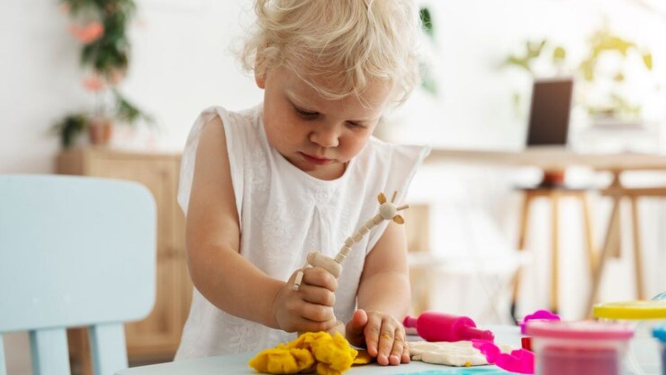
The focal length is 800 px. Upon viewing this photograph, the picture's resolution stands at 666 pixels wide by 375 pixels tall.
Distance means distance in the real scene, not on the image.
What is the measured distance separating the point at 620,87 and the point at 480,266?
1730 millimetres

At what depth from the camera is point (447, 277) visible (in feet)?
15.0

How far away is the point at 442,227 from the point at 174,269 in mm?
1349

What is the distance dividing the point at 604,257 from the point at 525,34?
1.93 m

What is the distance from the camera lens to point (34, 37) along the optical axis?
134 inches

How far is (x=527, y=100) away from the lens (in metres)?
4.89

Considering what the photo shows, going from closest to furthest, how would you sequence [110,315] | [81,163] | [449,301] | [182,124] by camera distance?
[110,315]
[81,163]
[182,124]
[449,301]

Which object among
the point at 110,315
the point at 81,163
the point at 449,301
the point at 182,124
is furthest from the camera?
the point at 449,301

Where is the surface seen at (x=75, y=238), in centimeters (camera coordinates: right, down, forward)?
(-33, 6, 103)

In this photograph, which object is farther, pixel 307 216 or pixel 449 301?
pixel 449 301

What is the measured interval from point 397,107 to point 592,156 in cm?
205

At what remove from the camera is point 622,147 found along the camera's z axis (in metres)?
4.09

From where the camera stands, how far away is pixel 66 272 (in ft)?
3.30

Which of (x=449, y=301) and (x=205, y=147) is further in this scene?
(x=449, y=301)

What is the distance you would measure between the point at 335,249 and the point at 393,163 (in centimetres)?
16

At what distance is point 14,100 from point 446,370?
308 centimetres

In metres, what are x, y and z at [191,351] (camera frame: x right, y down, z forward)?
(-0.20, 0.23, 1.14)

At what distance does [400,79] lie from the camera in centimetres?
100

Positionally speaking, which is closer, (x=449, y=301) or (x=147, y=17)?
(x=147, y=17)

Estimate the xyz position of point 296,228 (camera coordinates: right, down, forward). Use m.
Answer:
(-0.05, 0.06, 1.14)

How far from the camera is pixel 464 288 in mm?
4691

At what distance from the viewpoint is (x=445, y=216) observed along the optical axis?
398cm

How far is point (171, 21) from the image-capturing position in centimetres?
371
